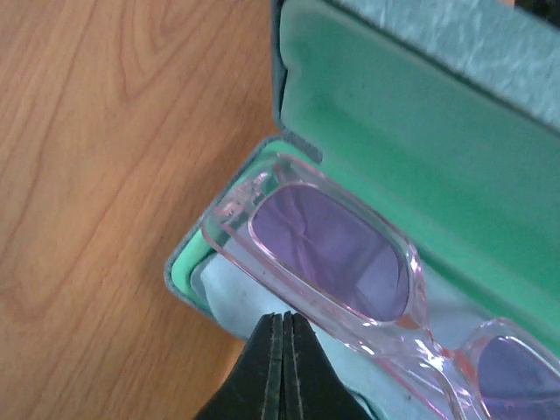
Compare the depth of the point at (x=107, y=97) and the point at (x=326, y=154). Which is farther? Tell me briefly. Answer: It's the point at (x=107, y=97).
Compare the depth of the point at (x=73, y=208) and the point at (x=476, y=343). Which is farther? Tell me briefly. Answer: It's the point at (x=73, y=208).
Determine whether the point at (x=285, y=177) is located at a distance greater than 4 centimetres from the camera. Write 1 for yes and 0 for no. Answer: 1
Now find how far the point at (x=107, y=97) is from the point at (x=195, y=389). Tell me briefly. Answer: Straight line: 11.9 centimetres.
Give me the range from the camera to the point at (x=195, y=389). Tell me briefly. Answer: Close to 11.5 centimetres.
